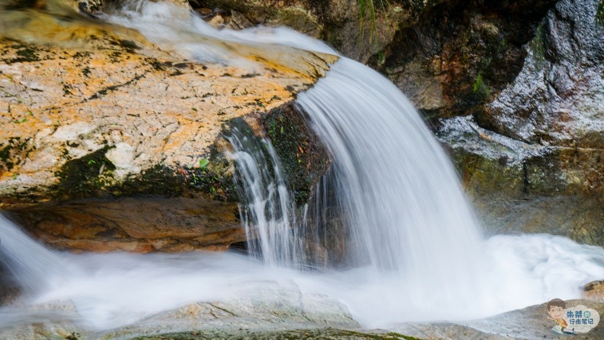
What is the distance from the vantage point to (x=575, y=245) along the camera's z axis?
5.03 m

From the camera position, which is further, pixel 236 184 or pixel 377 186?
pixel 377 186

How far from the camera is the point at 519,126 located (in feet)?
17.2

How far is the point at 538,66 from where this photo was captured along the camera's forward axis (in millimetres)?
5422

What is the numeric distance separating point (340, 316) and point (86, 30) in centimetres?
278

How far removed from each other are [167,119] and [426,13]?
10.5 ft

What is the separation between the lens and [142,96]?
3.20 m

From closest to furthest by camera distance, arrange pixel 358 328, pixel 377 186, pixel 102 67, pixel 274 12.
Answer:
pixel 358 328, pixel 102 67, pixel 377 186, pixel 274 12

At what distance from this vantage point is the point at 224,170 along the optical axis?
296cm

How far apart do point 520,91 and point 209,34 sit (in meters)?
3.35

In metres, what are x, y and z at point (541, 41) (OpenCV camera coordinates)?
(2.66, -1.43, 5.46)

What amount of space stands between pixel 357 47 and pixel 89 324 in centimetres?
382

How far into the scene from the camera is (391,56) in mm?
5312

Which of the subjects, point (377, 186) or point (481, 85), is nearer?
point (377, 186)

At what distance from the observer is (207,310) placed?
2.65 m

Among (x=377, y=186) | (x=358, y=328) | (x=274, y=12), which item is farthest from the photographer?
(x=274, y=12)

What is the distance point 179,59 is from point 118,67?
0.47 meters

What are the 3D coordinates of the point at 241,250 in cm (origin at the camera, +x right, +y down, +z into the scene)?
(-47, 63, 381)

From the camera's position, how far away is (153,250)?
3.60 metres

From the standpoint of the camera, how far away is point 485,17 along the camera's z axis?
5176mm

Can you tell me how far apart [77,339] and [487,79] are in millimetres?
4668

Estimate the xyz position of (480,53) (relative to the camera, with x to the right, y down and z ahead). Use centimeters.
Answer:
(192, -124, 527)

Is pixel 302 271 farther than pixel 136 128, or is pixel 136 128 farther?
pixel 302 271
